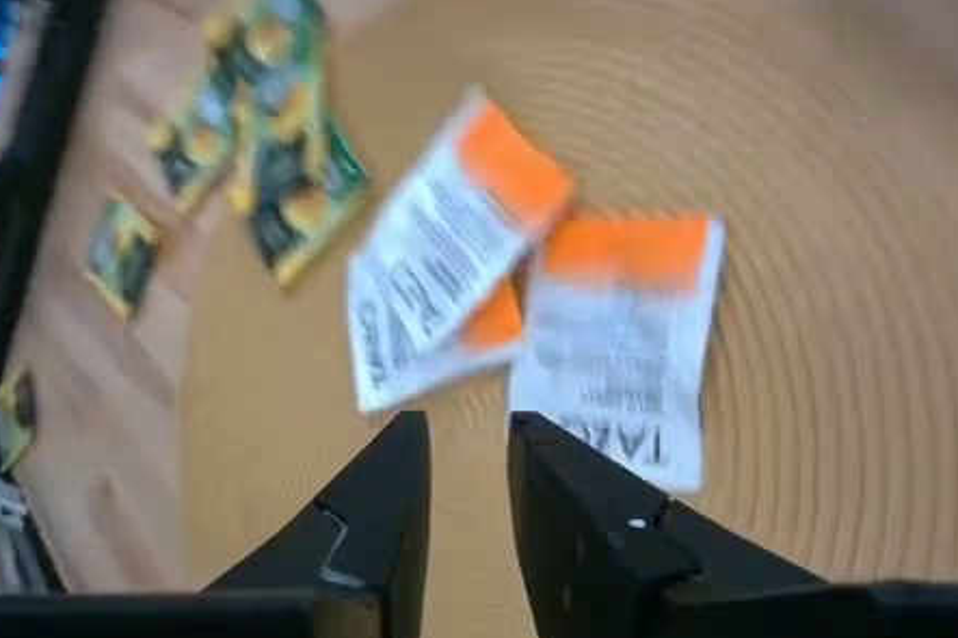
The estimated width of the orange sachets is 7.9 cm.
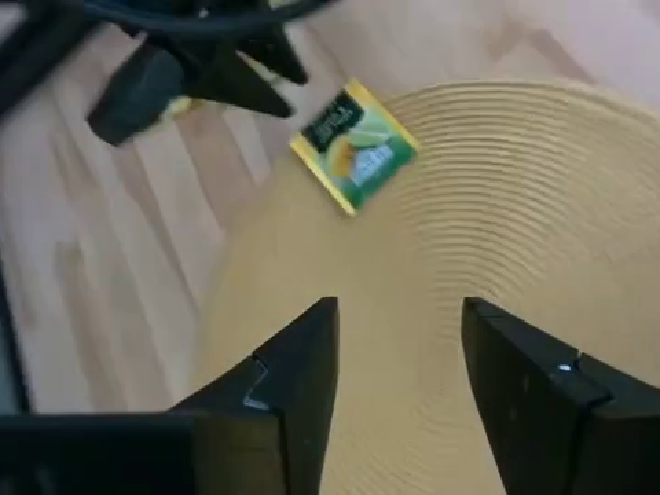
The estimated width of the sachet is 6.7 cm.
